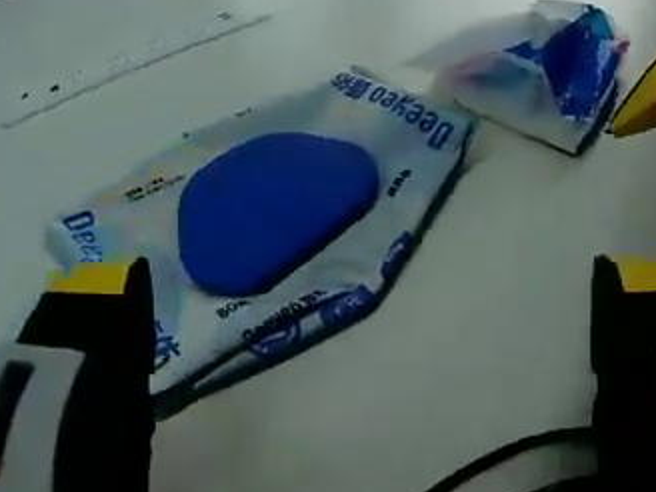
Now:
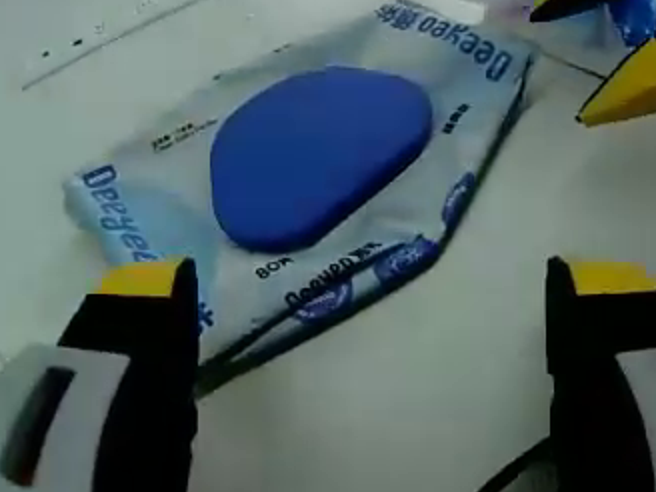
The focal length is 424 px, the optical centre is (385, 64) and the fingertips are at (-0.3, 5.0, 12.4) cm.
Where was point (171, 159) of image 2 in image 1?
[142, 208]
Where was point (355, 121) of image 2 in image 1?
[307, 182]
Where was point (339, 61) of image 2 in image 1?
[295, 127]
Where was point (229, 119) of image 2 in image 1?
[195, 175]
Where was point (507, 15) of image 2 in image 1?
[454, 83]
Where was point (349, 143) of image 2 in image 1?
[302, 201]
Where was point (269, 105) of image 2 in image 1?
[232, 164]
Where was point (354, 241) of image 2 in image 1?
[303, 288]
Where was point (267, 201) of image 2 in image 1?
[228, 250]
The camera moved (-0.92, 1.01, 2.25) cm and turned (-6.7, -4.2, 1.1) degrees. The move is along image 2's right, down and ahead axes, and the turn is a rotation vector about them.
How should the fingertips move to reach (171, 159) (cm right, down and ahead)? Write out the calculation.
Match in image 1: (142, 208)
Lens distortion: too large to triangulate
Depth ≈ 16.8 cm
Right of the camera ≈ -9.5 cm
Down from the camera ≈ 4.2 cm
Offset = (right, down, depth) - fingertips = (-9.5, 4.2, 16.8) - (-0.3, 5.0, 12.4) = (-9.2, -0.8, 4.4) cm
If I closed now, would that point be between the fingertips? no
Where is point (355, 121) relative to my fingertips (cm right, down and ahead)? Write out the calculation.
Match in image 1: (307, 182)
Lens distortion: too large to triangulate
Depth ≈ 18.6 cm
Right of the camera = (x - centre x) · depth / focal length = (355 - 385) · 18.6 / 424 = -1.3 cm
Down from the camera = (y - centre y) · depth / focal length = (121 - 64) · 18.6 / 424 = 2.5 cm
Offset = (right, down, depth) - fingertips = (-1.3, 2.5, 18.6) - (-0.3, 5.0, 12.4) = (-1.0, -2.5, 6.2) cm
If I closed now, would that point be between the fingertips? no
